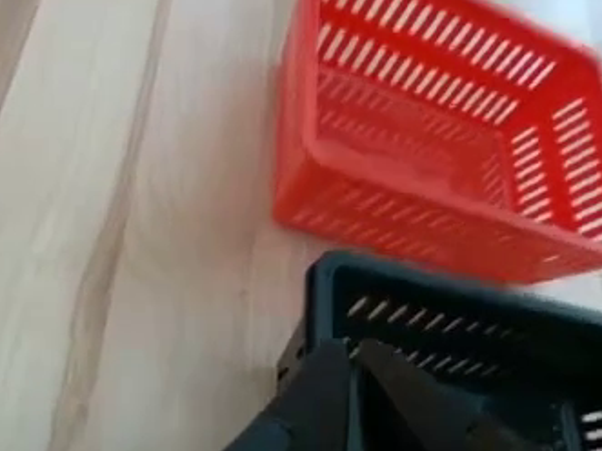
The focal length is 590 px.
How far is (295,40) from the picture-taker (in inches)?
8.52

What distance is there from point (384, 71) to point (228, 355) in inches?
6.08

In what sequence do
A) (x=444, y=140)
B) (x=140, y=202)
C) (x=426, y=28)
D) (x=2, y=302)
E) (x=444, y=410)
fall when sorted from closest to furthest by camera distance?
(x=444, y=410), (x=2, y=302), (x=140, y=202), (x=426, y=28), (x=444, y=140)

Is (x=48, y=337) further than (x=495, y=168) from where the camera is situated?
No

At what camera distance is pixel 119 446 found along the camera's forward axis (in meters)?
0.16

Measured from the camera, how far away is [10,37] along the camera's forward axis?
8.28 inches

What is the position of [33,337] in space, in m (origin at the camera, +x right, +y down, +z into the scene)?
(-0.078, 0.032, 0.167)

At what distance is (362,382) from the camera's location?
0.306 feet

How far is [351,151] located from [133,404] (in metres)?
0.14

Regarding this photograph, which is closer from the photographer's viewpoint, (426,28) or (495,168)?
(426,28)

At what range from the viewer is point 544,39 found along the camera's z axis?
266mm

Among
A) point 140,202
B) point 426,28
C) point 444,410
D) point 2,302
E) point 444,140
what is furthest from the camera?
point 444,140

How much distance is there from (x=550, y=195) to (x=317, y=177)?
139mm

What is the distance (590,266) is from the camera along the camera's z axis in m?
0.23

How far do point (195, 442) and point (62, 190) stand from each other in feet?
0.30

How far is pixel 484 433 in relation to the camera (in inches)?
2.65

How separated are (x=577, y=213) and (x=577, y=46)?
0.252ft

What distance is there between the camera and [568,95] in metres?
0.28

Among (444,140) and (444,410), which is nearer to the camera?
(444,410)

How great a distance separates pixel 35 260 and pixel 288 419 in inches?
5.27

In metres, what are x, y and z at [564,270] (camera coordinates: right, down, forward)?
(0.103, 0.018, 0.231)

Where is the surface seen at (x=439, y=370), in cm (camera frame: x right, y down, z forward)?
(4.9, 5.2, 20.8)

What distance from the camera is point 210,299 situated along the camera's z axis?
0.647ft
